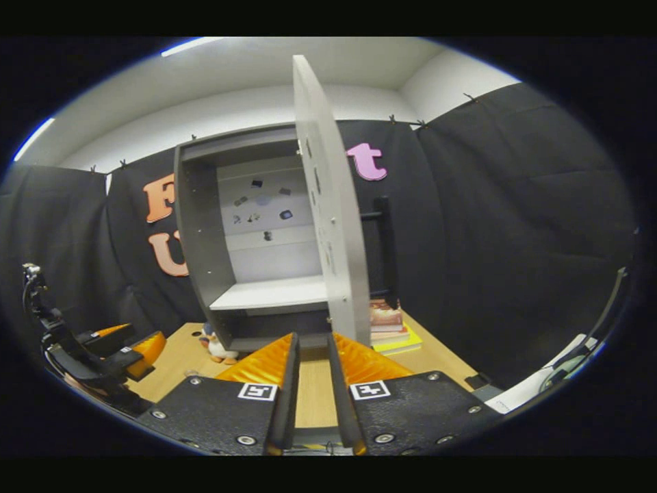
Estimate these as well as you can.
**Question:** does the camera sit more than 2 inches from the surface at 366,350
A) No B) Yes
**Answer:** B

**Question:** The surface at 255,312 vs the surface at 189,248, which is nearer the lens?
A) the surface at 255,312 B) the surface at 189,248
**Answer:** B

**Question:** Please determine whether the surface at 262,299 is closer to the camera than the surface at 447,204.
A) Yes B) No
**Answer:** A

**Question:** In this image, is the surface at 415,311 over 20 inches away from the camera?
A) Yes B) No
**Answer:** A

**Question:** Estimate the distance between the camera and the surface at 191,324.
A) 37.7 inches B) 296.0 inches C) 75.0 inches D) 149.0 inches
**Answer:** A

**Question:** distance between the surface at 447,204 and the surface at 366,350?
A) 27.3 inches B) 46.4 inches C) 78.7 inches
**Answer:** B

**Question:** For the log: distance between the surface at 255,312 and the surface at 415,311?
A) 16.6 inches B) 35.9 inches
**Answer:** B

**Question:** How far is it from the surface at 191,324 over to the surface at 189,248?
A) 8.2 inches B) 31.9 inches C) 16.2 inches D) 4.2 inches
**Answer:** B

